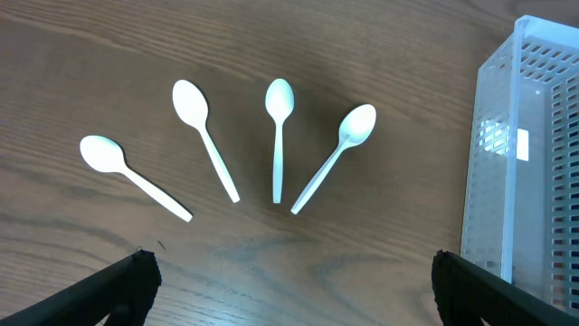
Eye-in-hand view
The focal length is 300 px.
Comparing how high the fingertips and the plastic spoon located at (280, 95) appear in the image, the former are lower.
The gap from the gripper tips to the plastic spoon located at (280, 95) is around 311 millimetres.
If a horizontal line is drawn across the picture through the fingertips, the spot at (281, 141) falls above it.
